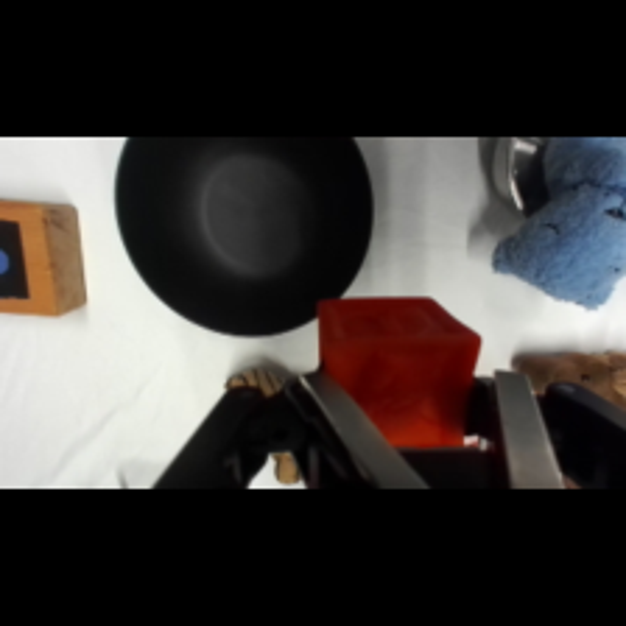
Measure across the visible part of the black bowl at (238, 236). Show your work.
True size ≈ 17.2 cm
Edge pixels: (124, 236), (370, 236)
Apparent size = 370 - 124 = 246 px
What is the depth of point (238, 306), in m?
0.282
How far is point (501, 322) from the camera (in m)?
0.325
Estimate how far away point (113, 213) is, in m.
0.289
